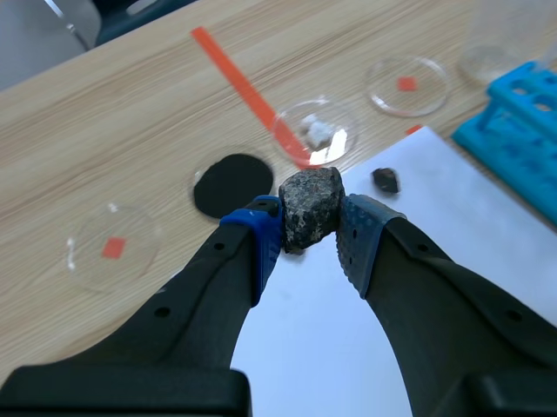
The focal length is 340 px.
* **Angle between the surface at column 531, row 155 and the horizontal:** 3°
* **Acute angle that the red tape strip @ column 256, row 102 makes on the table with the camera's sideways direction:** 60°
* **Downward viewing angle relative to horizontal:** 60°
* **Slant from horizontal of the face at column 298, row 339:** 0°
